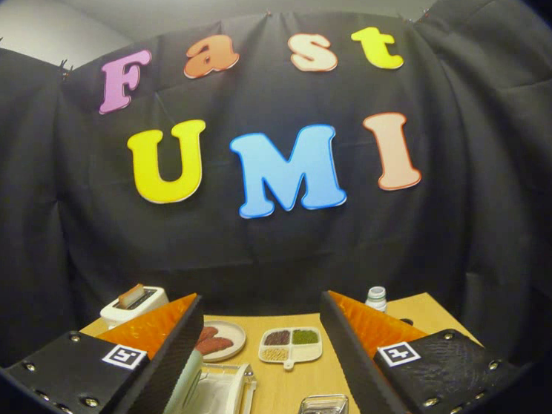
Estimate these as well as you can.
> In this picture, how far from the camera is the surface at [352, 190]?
Roughly 72.5 centimetres from the viewpoint.
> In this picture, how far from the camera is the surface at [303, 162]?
Roughly 71.8 centimetres from the viewpoint.
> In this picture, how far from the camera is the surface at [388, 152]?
Roughly 70.4 centimetres from the viewpoint.
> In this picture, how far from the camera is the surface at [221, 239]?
Roughly 74.6 centimetres from the viewpoint.
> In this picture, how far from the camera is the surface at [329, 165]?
Roughly 71.7 centimetres from the viewpoint.
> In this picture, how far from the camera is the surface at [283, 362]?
Roughly 44.2 centimetres from the viewpoint.
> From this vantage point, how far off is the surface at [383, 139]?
Roughly 70.0 centimetres from the viewpoint.
